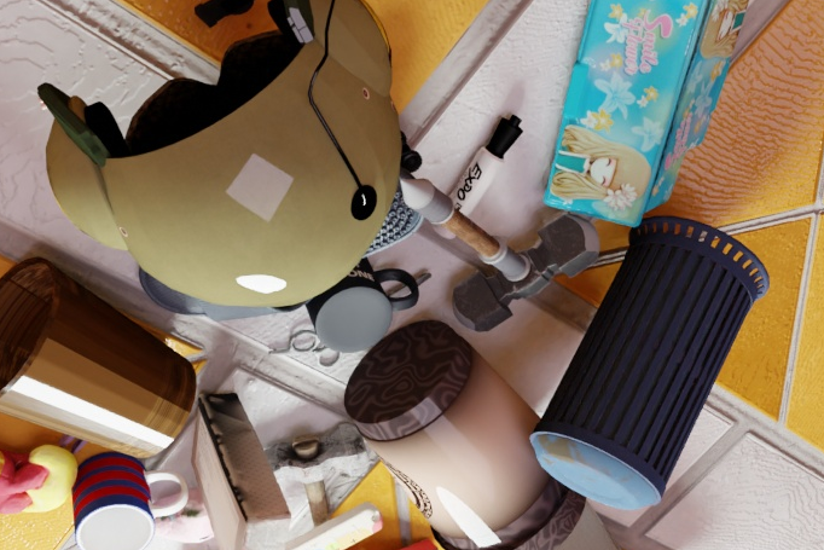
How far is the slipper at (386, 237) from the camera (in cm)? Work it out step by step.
Edge pixels: (153, 301), (421, 219)
Actual span across the line of sight ≈ 23.8 cm
Span in the image = sqrt((421 - 153)^2 + (301 - 219)^2) = 280 px
Focal length ≈ 1110 px
Distance from the camera = focal length * actual span / span in the image = 1110 * 23.8 / 280 = 94.3 cm
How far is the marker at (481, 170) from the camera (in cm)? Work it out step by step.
Edge pixels: (518, 116), (457, 209)
Actual span across the line of sight ≈ 10.1 cm
Span in the image = sqrt((518 - 457)^2 + (209 - 116)^2) = 111 px
Distance from the camera = focal length * actual span / span in the image = 1110 * 10.1 / 111 = 101.0 cm
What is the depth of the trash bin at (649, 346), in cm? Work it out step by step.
Edge pixels: (713, 227), (580, 495)
Actual span across the line of sight ≈ 27.9 cm
Span in the image = sqrt((713 - 580)^2 + (495 - 227)^2) = 299 px
Distance from the camera = focal length * actual span / span in the image = 1110 * 27.9 / 299 = 103.6 cm
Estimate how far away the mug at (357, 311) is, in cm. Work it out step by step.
Edge pixels: (319, 343), (408, 272)
Actual span across the line of sight ≈ 10.4 cm
Span in the image = sqrt((408 - 319)^2 + (343 - 272)^2) = 114 px
Distance from the camera = focal length * actual span / span in the image = 1110 * 10.4 / 114 = 101.3 cm
